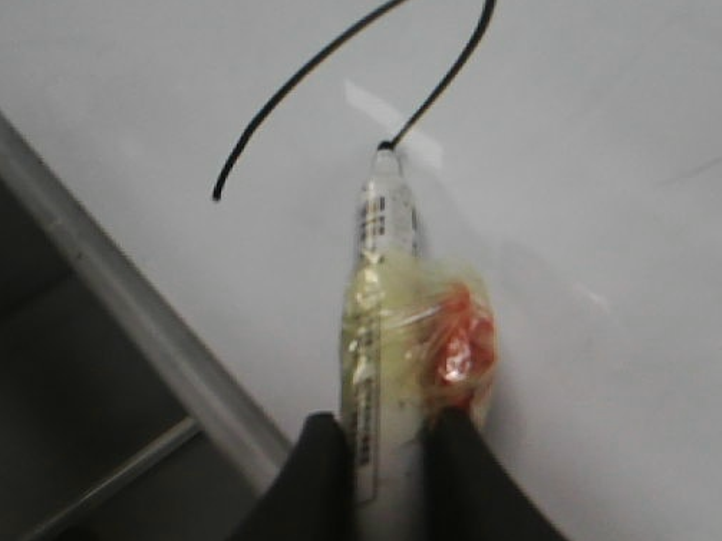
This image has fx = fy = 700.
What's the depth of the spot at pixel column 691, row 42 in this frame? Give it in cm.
Approximately 14.4 cm.
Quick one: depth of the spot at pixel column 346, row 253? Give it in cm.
Approximately 19.6 cm.
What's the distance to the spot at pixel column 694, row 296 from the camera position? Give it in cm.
Approximately 14.3 cm.
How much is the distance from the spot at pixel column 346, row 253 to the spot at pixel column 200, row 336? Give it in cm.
Approximately 6.3 cm.
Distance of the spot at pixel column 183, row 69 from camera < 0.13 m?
Nope.
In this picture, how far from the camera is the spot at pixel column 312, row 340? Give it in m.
Approximately 0.202 m.
